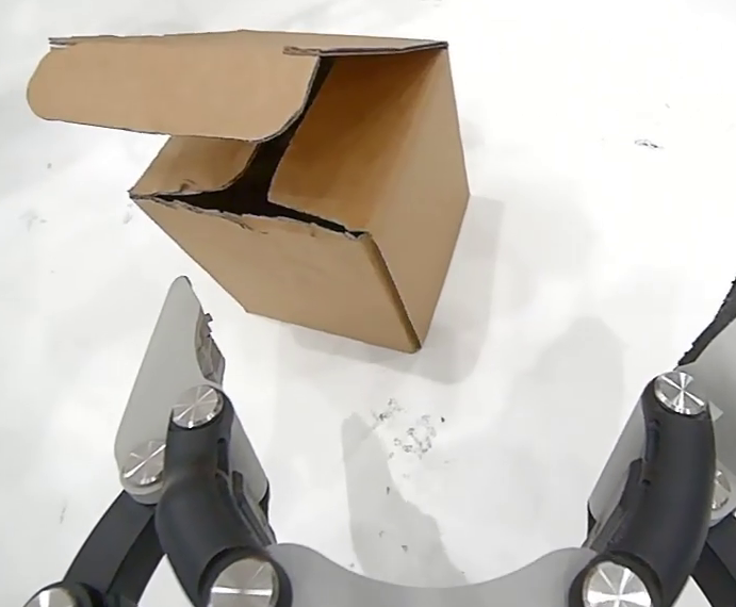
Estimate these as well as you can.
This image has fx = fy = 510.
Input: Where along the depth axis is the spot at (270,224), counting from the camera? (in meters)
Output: About 0.153 meters from the camera.
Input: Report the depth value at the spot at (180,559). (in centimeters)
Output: About 7.3 centimeters.
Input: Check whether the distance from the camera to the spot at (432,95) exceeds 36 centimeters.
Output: No
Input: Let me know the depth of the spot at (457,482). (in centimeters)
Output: It's roughly 17.9 centimeters from the lens.
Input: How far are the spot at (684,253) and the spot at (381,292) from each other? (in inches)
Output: It comes to 4.9 inches.
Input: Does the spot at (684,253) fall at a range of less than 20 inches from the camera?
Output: Yes
